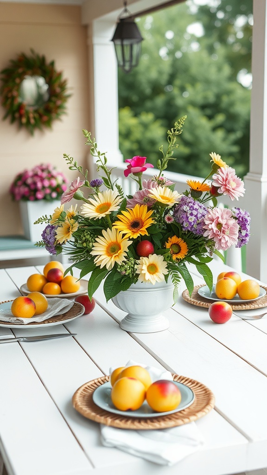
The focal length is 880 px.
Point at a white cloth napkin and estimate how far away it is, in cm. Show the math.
Location: (157, 438)
Opposite edges: (100, 424), (198, 449)
Size in pixels = √((198 - 100)² + (449 - 424)²) = 101 px
Physical size ≈ 21.0 cm
Distance from the camera = focal length · physical size / size in pixels = 880 · 21.0 / 101 = 183.0 cm
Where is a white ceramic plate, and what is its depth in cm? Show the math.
Location: (145, 407)
Opposite edges: (92, 400), (192, 401)
Size in pixels = √((192 - 92)² + (401 - 400)²) = 100 px
Physical size ≈ 22.3 cm
Distance from the camera = focal length · physical size / size in pixels = 880 · 22.3 / 100 = 196.2 cm
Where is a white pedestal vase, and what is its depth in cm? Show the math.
Location: (145, 307)
Opposite edges: (119, 324), (173, 291)
Size in pixels = √((173 - 119)² + (324 - 291)²) = 63 px
Physical size ≈ 17.4 cm
Distance from the camera = focal length · physical size / size in pixels = 880 · 17.4 / 63 = 243.0 cm
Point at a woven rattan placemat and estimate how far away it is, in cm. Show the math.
Location: (142, 422)
Opposite edges: (75, 408), (213, 407)
Size in pixels = √((213 - 75)² + (408 - 407)²) = 138 px
Physical size ≈ 30.3 cm
Distance from the camera = focal length · physical size / size in pixels = 880 · 30.3 / 138 = 193.2 cm
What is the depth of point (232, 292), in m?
2.680
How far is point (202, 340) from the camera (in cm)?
240.1
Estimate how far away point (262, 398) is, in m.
2.034
